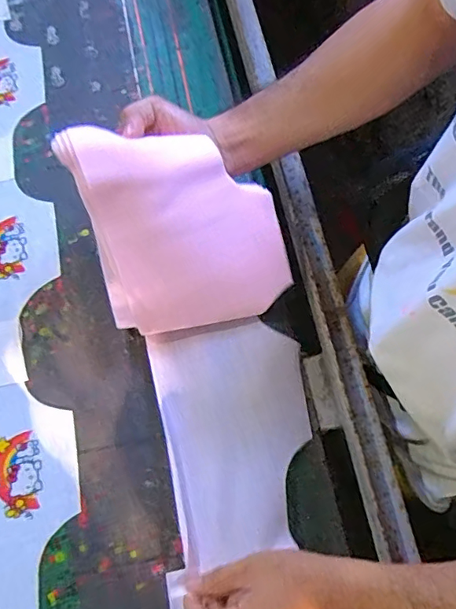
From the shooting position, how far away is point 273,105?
470 millimetres

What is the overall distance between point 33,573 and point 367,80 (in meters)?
0.558

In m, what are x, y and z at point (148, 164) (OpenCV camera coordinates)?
(-0.071, -0.124, 0.432)

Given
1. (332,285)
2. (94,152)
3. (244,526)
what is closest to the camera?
(94,152)

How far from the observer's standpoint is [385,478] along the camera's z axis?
493 millimetres

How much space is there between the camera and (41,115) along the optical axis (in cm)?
63.6

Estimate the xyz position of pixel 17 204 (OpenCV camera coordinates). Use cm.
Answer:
(-25.4, -12.2, 59.3)

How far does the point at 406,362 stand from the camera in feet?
1.437

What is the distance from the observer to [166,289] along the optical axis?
1.598ft

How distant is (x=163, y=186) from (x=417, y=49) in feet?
0.858

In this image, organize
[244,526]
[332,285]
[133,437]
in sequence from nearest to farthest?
[244,526] → [133,437] → [332,285]

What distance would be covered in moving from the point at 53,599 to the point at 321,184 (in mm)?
590

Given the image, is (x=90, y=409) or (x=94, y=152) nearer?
(x=94, y=152)

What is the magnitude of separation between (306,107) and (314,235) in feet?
0.524

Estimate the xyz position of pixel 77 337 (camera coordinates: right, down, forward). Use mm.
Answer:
(-166, 37, 543)

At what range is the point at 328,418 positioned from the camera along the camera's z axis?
0.511 meters

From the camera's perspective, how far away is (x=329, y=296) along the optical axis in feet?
1.829

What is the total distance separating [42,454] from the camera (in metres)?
0.500

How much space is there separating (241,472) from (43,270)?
0.315 metres

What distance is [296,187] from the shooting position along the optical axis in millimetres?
602

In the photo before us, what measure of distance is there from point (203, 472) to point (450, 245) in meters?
0.306

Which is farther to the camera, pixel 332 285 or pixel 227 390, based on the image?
pixel 332 285

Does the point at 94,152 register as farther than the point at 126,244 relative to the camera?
No
